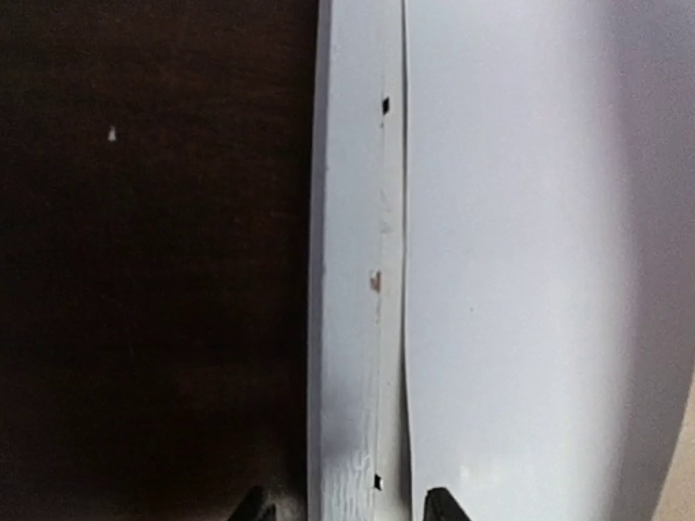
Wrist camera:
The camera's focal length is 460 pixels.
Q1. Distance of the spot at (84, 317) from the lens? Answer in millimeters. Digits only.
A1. 104

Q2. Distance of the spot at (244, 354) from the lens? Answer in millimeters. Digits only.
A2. 118

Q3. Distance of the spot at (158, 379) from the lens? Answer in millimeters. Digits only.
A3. 110

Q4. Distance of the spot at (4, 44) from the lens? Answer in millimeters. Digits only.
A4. 96

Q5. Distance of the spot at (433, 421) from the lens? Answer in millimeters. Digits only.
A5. 129

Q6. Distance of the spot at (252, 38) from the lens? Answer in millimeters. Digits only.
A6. 120

